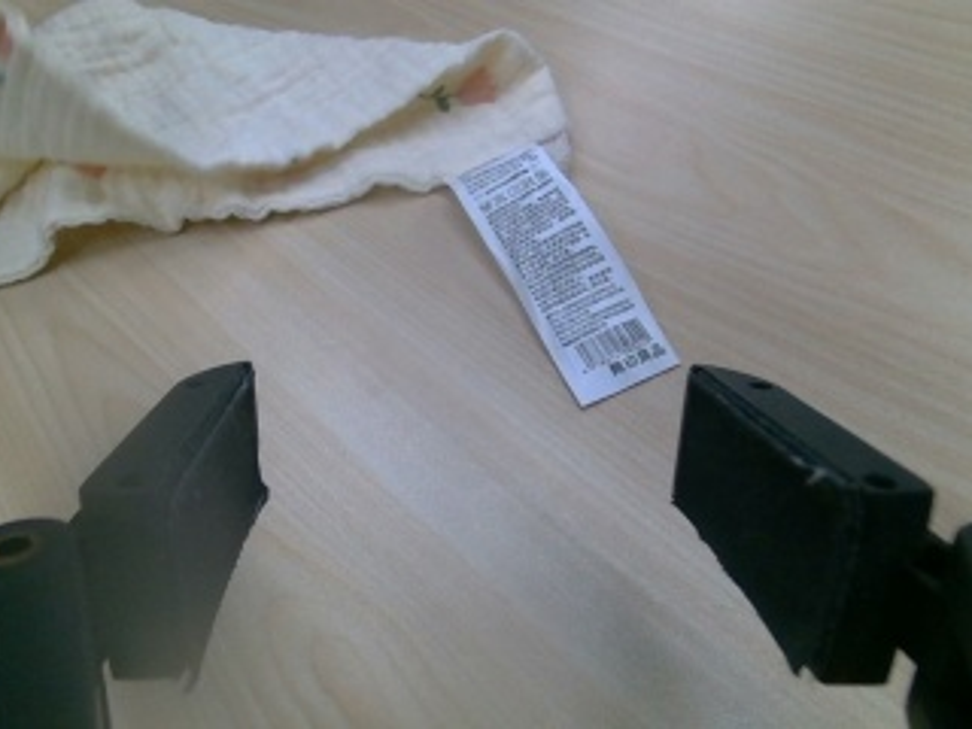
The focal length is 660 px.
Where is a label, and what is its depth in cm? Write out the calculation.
Location: (563, 274)
Edges: (521, 297), (611, 245)
Size in pixels = sqrt((611 - 521)**2 + (297 - 245)**2) = 104 px
Real size ~ 2.8 cm
Distance = focal length * real size / size in pixels = 660 * 2.8 / 104 = 17.8 cm
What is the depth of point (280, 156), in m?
0.230
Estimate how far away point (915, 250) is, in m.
0.171
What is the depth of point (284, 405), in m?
0.176
